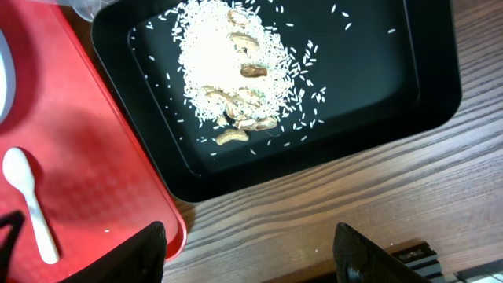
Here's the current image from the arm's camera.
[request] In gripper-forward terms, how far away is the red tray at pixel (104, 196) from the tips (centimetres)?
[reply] 17 centimetres
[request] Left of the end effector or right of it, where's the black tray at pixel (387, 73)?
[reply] right
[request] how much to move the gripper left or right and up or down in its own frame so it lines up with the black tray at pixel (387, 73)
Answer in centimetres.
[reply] 13 centimetres right; 3 centimetres up
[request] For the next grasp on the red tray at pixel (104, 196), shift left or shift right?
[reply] left
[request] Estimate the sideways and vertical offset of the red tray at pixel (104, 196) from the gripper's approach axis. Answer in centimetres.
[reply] 17 centimetres left; 11 centimetres down
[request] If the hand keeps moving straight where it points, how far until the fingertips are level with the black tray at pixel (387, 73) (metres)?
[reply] 0.17 metres
